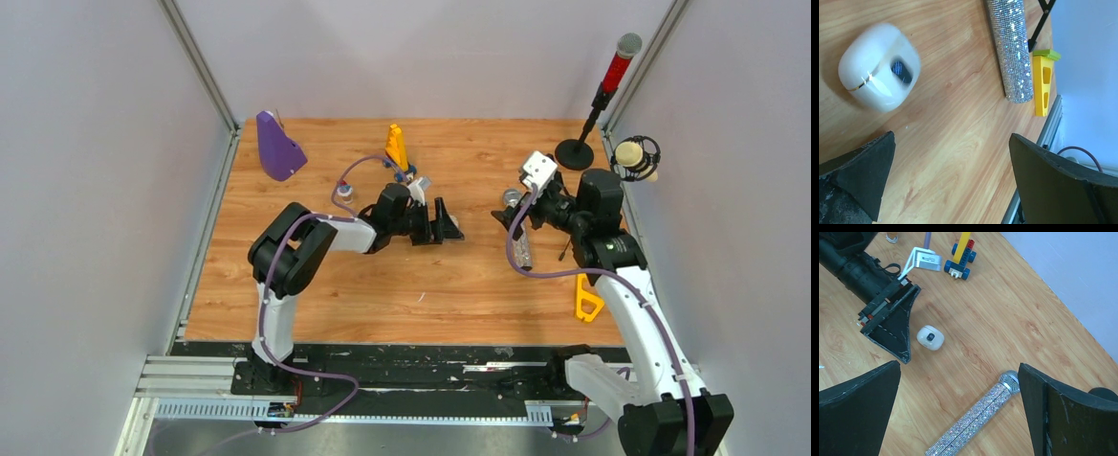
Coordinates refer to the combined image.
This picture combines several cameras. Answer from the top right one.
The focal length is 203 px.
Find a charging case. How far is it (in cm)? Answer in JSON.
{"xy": [879, 66], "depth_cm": 11.3}
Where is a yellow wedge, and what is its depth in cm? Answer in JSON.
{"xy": [1044, 84], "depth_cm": 41.4}
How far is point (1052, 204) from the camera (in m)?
0.09
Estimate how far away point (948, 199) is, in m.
0.22
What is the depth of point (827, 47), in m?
0.12
